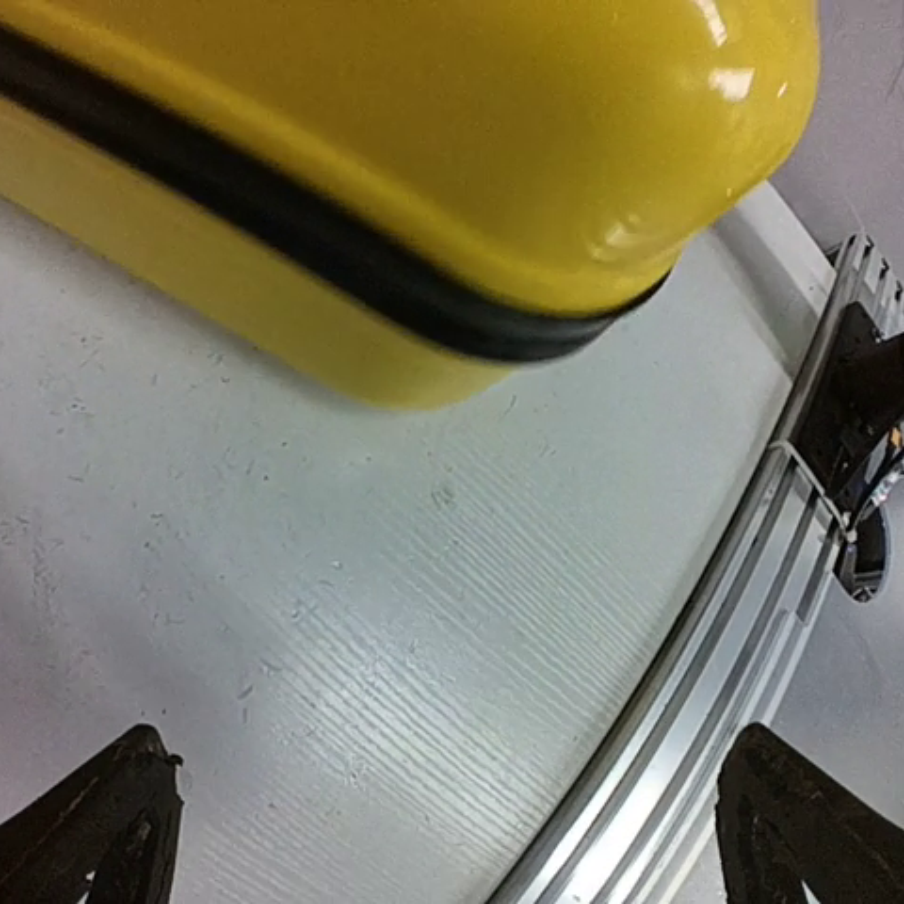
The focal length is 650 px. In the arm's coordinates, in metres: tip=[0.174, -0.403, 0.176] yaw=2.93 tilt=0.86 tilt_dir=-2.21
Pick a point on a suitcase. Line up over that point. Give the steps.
Suitcase: at (439, 255)
Where the gripper would land: (269, 694)
Offset right in the picture: about 0.018 m
Offset up in the picture: about 0.127 m
Picture right, in the arm's axes = (cos(yaw), sin(yaw)) = (cos(2.93), sin(2.93)) = (-0.978, 0.210)
Picture up, in the arm's axes = (-sin(yaw), cos(yaw)) = (-0.210, -0.978)
Move = offset right * picture right + offset up * picture up = 0.018 * (-0.978, 0.210) + 0.127 * (-0.210, -0.978) = (-0.044, -0.120) m
Target = tip + move = (0.174, -0.403) + (-0.044, -0.120) = (0.130, -0.523) m
Distance to move = sqrt((-0.044)^2 + (-0.120)^2) = 0.128 m
Lined up before the move (within 0.02 m)? 0.128 >= 0.02, so no
